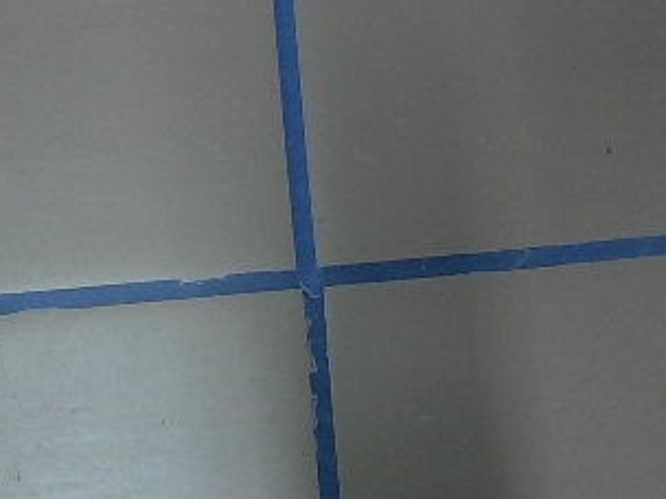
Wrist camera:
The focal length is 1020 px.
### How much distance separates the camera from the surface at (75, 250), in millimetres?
I'd estimate 490mm.

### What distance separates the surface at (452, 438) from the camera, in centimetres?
50.8cm from the camera.

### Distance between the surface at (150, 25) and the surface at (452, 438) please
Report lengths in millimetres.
252mm

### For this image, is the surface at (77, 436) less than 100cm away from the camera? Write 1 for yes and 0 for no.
1

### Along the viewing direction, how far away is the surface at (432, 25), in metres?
Its depth is about 0.505m.

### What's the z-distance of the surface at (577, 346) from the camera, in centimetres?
Approximately 51.3cm.

